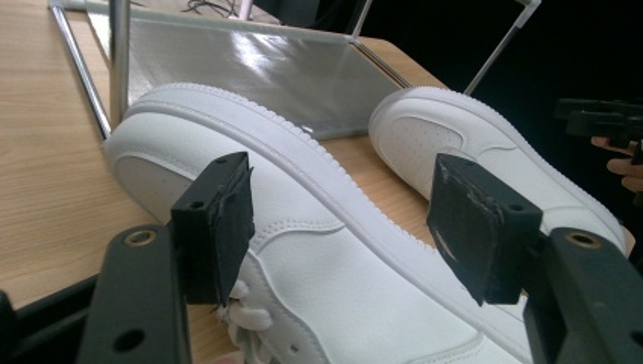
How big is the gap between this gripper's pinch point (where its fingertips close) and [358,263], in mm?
53

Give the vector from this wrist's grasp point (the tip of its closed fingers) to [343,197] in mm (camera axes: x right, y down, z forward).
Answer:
(1, 0, 51)

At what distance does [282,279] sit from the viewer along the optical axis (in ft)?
0.465

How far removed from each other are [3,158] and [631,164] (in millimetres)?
570

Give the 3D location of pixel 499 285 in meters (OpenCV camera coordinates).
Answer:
(0.043, 0.025, 0.078)

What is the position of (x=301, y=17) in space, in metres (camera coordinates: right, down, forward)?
(-0.120, -0.962, 1.914)

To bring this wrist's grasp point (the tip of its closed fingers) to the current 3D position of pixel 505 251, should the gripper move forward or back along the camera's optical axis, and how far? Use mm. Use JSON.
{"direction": "back", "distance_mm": 38}

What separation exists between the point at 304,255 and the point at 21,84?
0.287 m

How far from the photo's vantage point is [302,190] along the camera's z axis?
158 mm

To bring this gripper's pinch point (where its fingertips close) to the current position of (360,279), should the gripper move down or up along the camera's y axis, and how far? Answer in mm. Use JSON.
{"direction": "down", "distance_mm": 38}

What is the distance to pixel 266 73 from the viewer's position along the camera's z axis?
1.398ft

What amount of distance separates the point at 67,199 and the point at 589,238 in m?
0.264

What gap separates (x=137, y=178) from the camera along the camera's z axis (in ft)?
0.560

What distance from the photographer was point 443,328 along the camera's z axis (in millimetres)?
156

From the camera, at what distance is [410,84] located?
607mm

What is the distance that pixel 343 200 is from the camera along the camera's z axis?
16.3cm

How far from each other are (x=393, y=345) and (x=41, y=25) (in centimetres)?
42.5

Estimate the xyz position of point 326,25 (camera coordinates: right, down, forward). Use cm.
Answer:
(2.8, -85.0, 177.3)

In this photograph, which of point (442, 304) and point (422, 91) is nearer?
point (442, 304)

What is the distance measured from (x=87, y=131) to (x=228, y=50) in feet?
0.744

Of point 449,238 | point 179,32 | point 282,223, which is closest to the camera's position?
point 449,238

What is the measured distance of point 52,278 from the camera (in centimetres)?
17.9

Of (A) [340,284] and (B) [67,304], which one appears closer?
(B) [67,304]

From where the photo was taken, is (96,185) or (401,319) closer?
(401,319)

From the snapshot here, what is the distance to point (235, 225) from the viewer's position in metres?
0.090

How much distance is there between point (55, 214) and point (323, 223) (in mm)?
174

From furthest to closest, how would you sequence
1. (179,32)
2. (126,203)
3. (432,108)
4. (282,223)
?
1. (179,32)
2. (432,108)
3. (126,203)
4. (282,223)
